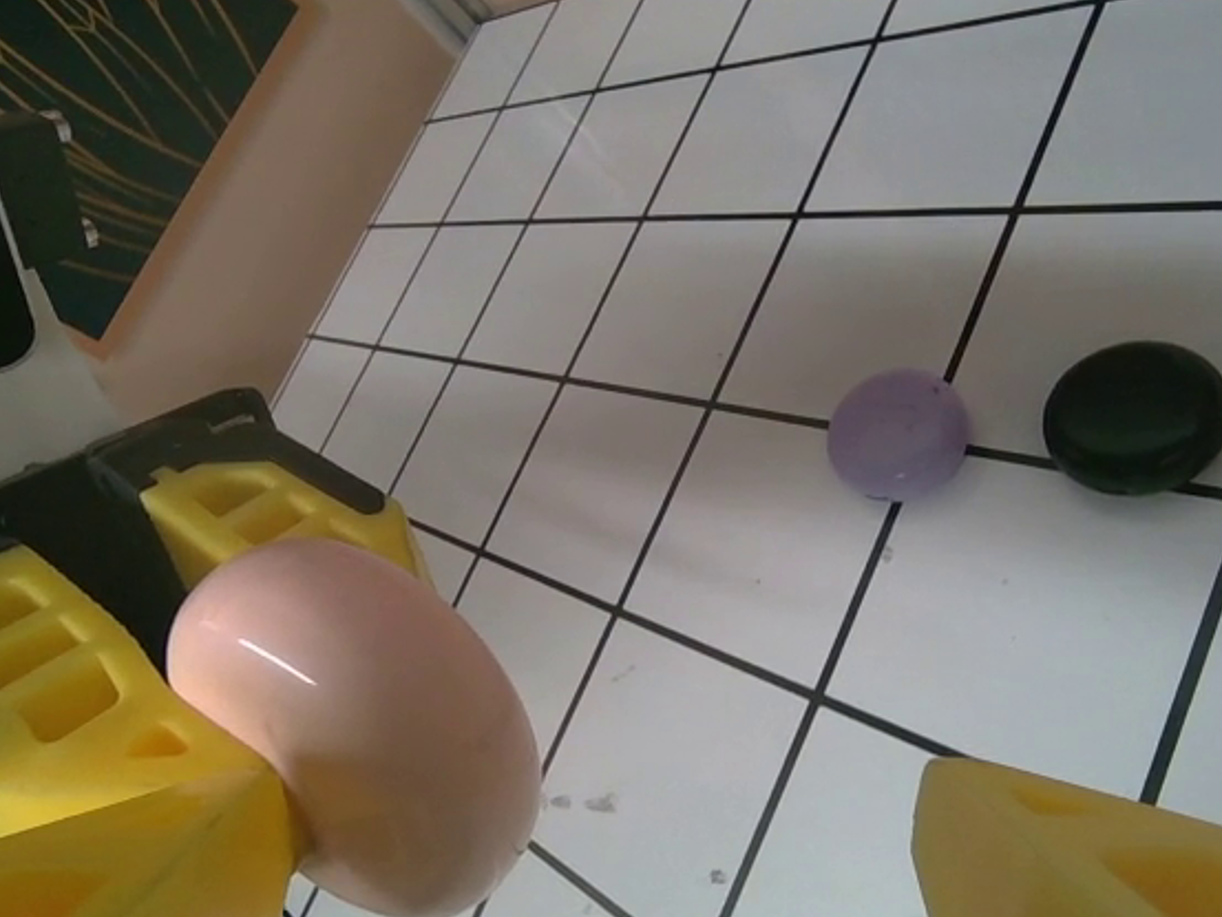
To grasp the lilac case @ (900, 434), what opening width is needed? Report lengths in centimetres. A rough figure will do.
5 centimetres
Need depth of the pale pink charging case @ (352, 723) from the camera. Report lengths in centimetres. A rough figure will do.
9 centimetres
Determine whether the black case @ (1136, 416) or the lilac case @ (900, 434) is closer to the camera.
the black case
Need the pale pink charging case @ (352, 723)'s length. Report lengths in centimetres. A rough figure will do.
5 centimetres
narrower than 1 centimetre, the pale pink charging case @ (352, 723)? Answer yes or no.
no
